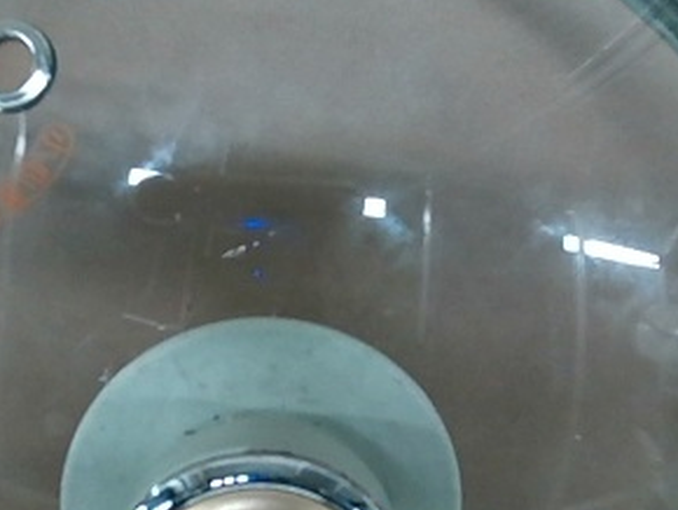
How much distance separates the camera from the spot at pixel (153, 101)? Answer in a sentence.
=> The camera is 8.7 in from the spot at pixel (153, 101).
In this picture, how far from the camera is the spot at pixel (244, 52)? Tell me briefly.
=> Maybe 8.6 in.
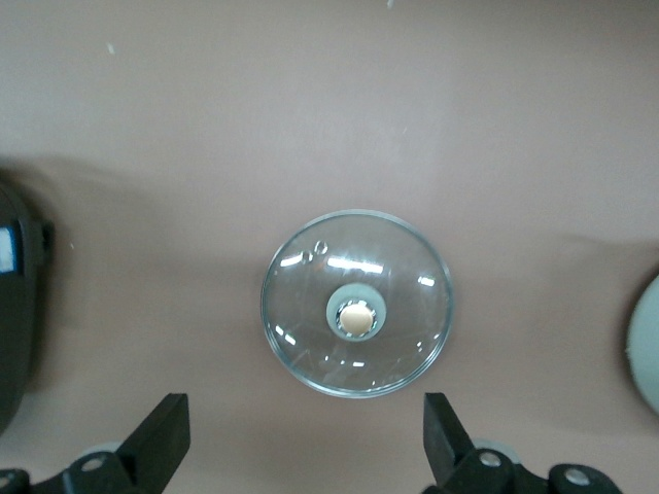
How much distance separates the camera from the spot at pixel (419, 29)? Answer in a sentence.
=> The camera is 18.1 in from the spot at pixel (419, 29).
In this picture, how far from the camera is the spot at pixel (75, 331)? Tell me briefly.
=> Maybe 20.5 in.
